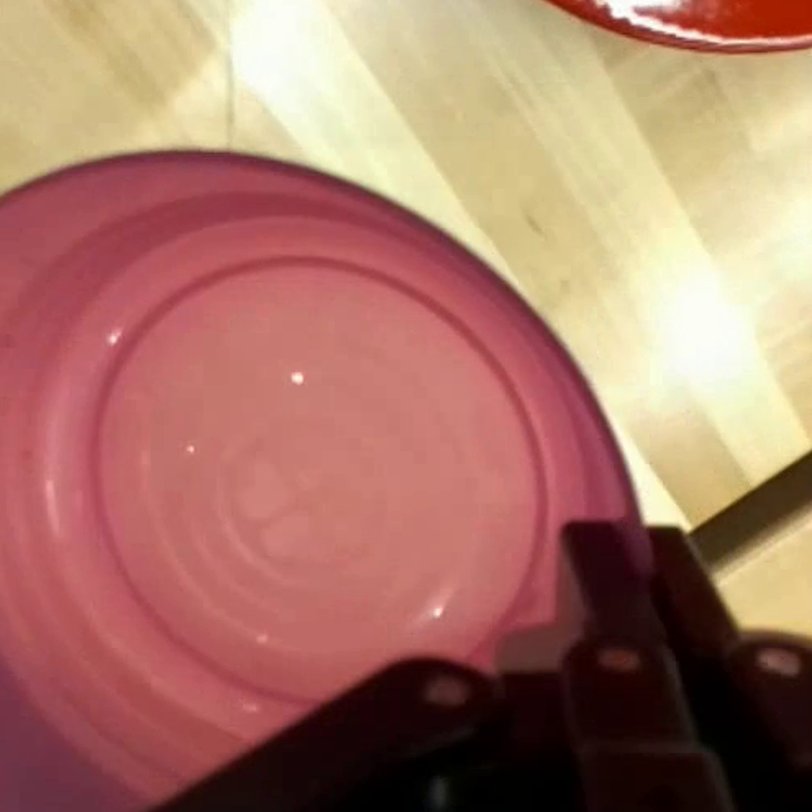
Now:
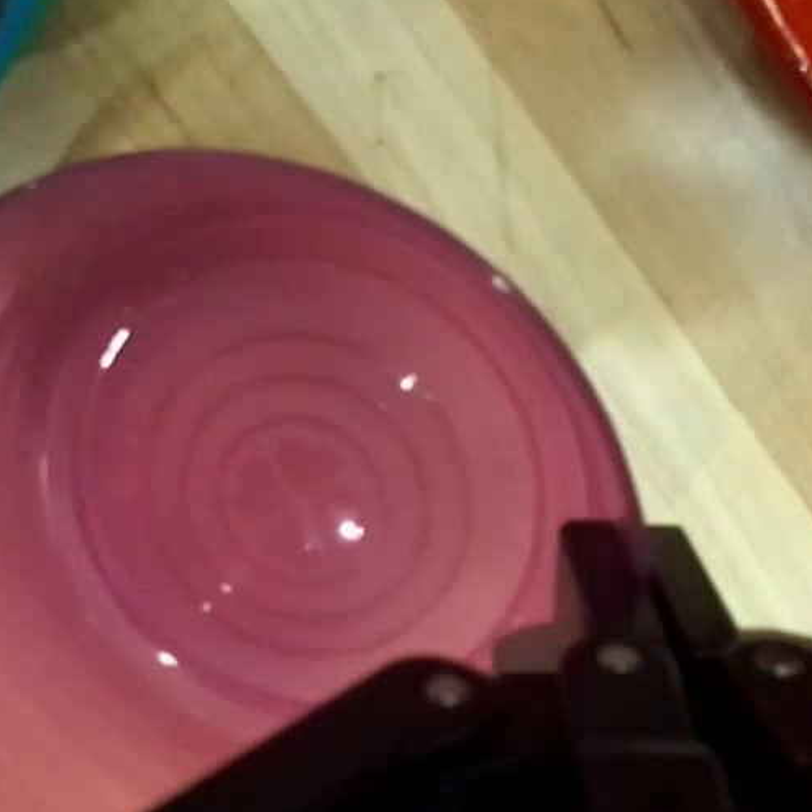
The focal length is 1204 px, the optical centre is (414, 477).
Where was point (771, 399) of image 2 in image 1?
[407, 88]
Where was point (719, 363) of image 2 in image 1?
[372, 63]
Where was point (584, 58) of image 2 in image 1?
out of view
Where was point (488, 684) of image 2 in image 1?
on the gripper
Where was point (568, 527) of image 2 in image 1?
on the gripper
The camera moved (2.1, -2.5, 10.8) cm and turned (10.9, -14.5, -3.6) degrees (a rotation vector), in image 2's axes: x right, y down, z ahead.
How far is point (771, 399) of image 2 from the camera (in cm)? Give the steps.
Same point in image 1: (407, 88)
Lens distortion: small
Corrected for the turn = (407, 88) rotated by (-10.9, 14.5, 3.6) degrees = (730, 331)
Shift in y = 331 - 399 = -68 px
Pixels from centre = 331 - 477 = -146 px
Depth = (focal length * move down - pixels from centre * move ahead) / shift = (1204 * (-2.5) - (-146) * 10.8) / (-68) = (-3010 - (-1576.8)) / (-68) = -1433.2 / (-68) = 21.1 cm
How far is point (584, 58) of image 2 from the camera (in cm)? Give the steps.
Same point in image 1: out of view, so can't triangulate
Estimated depth ≈ 18.3 cm
